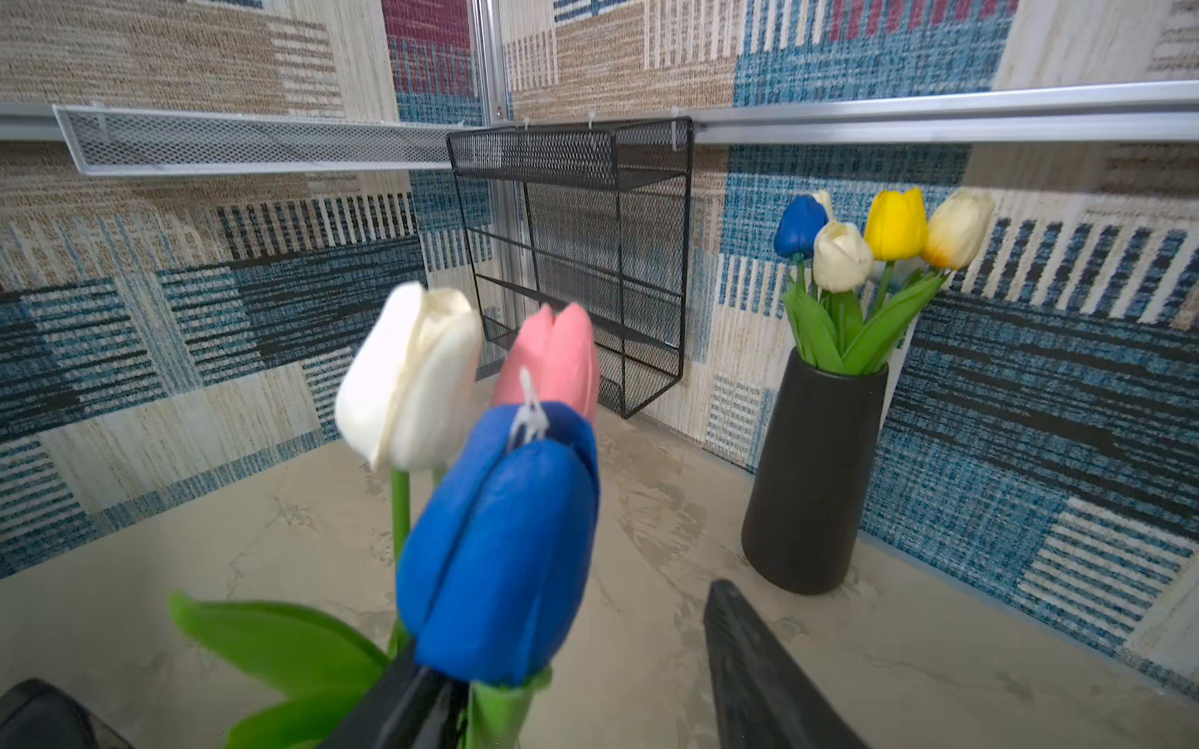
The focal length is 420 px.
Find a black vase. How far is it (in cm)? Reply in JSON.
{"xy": [818, 450], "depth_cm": 34.2}
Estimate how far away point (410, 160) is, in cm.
61.7
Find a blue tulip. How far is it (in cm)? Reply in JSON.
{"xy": [805, 216], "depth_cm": 29.8}
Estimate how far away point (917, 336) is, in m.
0.407
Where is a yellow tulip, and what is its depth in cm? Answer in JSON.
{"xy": [897, 227], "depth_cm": 27.1}
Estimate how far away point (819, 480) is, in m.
0.350
